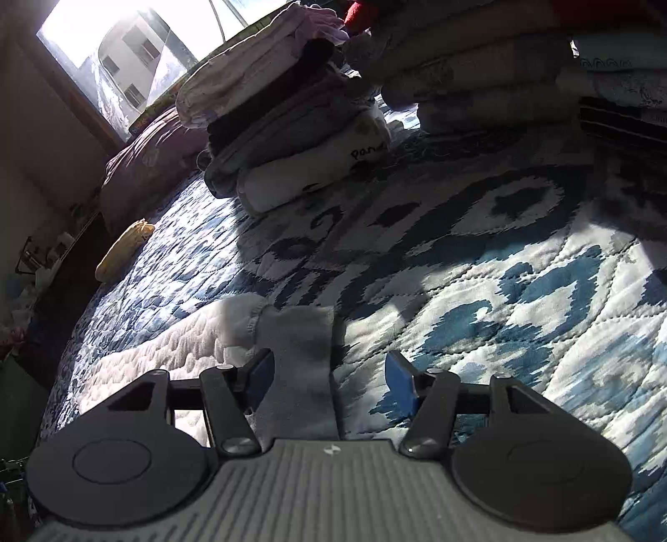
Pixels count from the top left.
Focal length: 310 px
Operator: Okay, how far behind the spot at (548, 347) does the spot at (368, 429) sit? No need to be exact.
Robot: 3 cm.
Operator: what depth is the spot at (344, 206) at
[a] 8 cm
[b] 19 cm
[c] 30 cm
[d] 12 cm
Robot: [c]
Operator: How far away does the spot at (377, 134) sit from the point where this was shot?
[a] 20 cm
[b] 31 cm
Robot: [b]
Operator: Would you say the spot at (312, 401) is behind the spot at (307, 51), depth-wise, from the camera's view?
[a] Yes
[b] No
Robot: [b]
